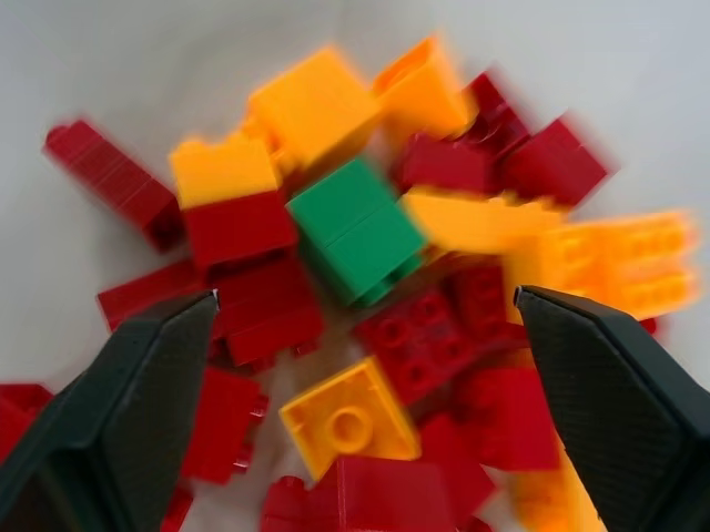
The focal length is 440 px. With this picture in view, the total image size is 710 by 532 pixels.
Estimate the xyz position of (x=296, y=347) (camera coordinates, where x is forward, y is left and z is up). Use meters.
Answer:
(0.135, 0.016, -0.025)

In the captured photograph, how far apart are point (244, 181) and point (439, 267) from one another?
2.85 inches

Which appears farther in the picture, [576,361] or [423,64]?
[423,64]

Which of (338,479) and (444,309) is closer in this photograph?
(338,479)

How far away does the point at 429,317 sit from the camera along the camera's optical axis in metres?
0.139

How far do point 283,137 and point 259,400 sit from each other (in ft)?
0.262

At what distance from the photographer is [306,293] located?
13.3 cm

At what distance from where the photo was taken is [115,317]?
0.124 meters

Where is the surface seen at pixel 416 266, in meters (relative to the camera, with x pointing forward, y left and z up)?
(0.137, -0.021, 0.000)

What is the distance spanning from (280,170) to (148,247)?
0.054 meters

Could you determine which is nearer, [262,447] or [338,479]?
[338,479]

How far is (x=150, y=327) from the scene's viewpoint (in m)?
0.072

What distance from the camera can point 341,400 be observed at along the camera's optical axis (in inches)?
4.87

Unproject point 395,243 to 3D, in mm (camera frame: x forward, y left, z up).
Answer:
(131, -14, 7)

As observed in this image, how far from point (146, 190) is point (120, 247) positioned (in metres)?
0.031

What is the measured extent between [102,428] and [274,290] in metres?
0.077

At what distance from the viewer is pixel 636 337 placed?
0.227 ft

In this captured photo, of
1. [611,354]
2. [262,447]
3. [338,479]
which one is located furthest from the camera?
[262,447]

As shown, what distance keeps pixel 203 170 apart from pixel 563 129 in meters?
0.126

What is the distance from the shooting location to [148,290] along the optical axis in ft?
0.424

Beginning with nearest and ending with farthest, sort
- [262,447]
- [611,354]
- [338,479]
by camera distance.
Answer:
[611,354]
[338,479]
[262,447]

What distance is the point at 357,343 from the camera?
0.150m

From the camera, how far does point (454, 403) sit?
0.146 meters
